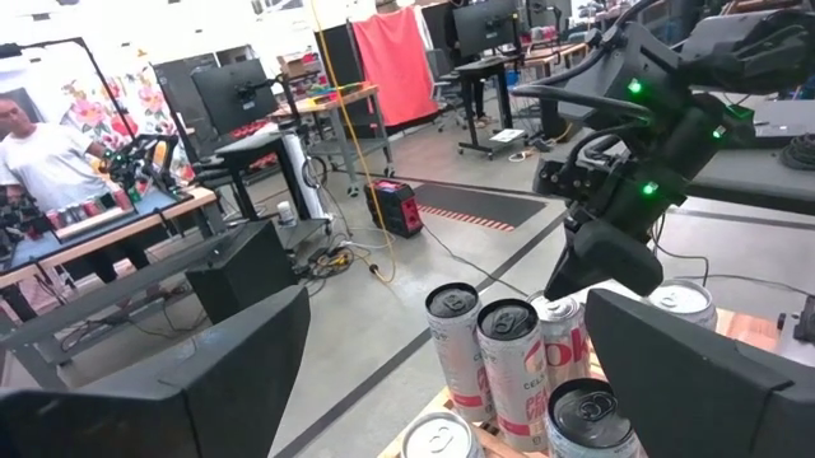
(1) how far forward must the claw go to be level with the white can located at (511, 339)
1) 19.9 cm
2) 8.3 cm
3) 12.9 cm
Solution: 1
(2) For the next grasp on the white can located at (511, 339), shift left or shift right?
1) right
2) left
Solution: 1
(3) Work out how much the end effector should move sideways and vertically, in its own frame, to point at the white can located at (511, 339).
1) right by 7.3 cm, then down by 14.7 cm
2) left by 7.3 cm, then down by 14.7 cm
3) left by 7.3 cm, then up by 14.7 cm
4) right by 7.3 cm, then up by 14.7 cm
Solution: 1
